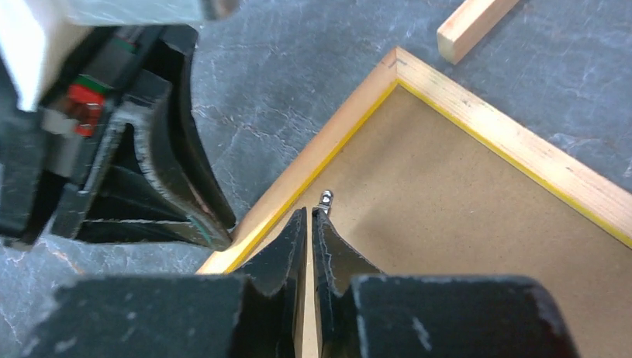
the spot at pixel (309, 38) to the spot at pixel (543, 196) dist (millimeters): 174
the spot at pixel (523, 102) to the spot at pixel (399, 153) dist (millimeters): 67
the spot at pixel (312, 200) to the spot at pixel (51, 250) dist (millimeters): 269
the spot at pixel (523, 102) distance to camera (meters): 0.174
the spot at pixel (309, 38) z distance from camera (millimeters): 237
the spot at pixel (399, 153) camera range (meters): 0.188
